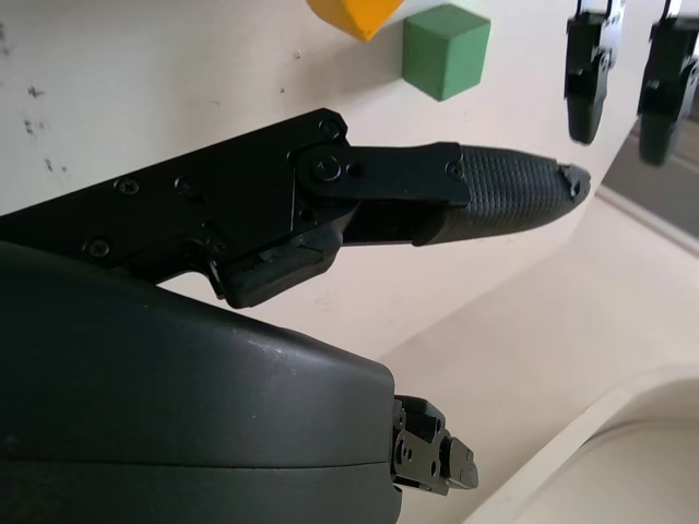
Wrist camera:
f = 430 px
**Question:** Depth estimate for pixel x=678, y=355, please. I need it in millimeters.
**Answer:** 769 millimetres

**Question:** Depth estimate for pixel x=39, y=135, please. I need it in millimeters.
**Answer:** 224 millimetres

**Question:** Depth estimate for pixel x=630, y=476, please. I need it in millimeters.
**Answer:** 637 millimetres

**Question:** Depth estimate for pixel x=684, y=259, please. I need it in millimeters.
**Answer:** 944 millimetres

**Question:** Depth estimate for pixel x=118, y=144, please. I need it in millimeters.
**Answer:** 247 millimetres

